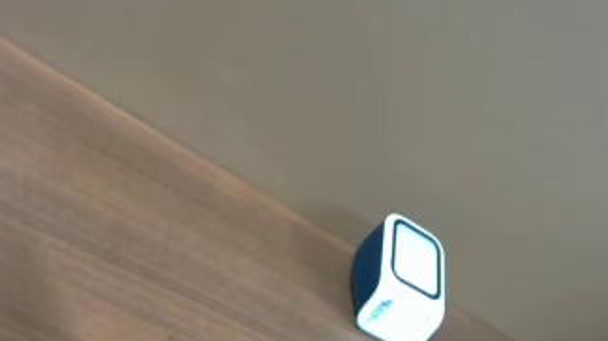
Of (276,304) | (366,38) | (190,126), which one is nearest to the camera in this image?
(276,304)

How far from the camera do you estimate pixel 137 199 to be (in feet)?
1.87

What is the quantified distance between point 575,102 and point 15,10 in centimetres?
60.0

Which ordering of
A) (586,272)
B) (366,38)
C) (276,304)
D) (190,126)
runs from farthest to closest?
(586,272) → (190,126) → (366,38) → (276,304)

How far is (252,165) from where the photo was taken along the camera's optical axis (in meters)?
0.72

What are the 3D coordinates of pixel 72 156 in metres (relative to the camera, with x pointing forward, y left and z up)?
(0.561, 0.215, 0.013)

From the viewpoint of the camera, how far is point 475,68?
25.76 inches

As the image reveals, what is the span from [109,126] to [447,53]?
1.185ft

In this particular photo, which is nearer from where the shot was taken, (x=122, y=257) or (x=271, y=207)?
(x=122, y=257)

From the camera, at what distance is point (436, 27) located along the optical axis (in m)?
0.63

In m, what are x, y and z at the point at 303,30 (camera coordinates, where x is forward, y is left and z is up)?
(0.637, 0.002, 0.143)

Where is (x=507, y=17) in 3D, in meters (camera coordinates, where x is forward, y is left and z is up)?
(0.628, -0.205, 0.154)

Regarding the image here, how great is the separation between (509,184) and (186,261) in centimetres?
39.7

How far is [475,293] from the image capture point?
808mm

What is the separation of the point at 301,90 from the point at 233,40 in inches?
3.55

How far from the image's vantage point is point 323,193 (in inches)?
28.88

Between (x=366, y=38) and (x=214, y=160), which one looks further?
(x=214, y=160)

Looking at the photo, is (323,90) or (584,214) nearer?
(323,90)

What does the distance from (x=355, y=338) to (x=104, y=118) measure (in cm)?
34.9

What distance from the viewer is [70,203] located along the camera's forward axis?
512 millimetres

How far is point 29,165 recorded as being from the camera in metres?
0.52

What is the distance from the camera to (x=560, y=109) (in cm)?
67.6

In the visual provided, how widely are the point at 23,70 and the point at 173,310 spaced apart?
0.31 m
